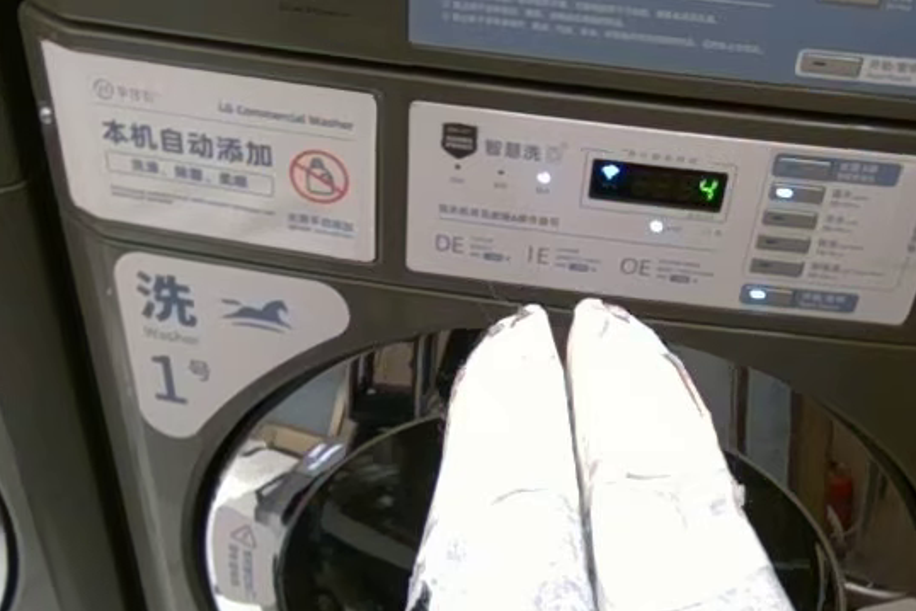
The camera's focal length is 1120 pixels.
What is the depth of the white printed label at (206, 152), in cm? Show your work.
Physical span: about 18.4 cm
Opposite edges: (56, 128), (373, 179)
Span in pixels = sqrt((373 - 56)^2 + (179 - 128)^2) = 321 px
Depth = focal length * physical span / span in pixels = 1120 * 18.4 / 321 = 64.2 cm
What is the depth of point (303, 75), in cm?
57.0
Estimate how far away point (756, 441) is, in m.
0.70
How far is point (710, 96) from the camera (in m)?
0.54
